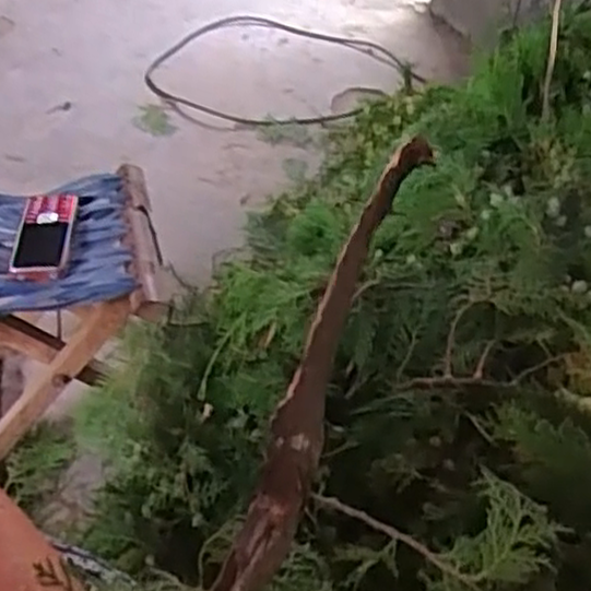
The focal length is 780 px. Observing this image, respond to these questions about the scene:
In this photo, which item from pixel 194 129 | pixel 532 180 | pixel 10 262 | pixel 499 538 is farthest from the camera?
pixel 194 129

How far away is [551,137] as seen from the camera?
0.907m

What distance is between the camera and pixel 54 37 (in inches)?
64.23

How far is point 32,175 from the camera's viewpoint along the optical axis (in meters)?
1.278

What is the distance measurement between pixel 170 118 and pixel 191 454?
807mm

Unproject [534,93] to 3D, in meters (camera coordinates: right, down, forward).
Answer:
(0.279, -0.236, 0.898)

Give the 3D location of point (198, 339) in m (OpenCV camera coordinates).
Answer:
(-0.100, 0.045, 0.814)

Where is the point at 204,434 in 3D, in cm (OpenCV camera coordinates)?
(-9.5, 14.5, 82.8)

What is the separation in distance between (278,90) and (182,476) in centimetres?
88.2

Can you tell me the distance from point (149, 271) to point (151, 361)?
11.6cm

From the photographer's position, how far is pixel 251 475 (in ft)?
2.694

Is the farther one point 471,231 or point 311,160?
point 311,160

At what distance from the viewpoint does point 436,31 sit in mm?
1667

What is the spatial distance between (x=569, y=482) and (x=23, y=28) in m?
1.541

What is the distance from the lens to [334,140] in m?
1.328

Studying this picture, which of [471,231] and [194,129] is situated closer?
[471,231]

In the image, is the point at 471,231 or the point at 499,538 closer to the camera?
the point at 499,538

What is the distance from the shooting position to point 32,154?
1.320 metres

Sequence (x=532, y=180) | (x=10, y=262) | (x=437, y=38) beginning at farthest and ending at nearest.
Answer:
(x=437, y=38) > (x=532, y=180) > (x=10, y=262)

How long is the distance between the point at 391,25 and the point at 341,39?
5.87 inches

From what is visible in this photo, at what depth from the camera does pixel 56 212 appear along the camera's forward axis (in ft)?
2.705

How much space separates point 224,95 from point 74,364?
79.4cm

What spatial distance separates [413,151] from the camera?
0.351m
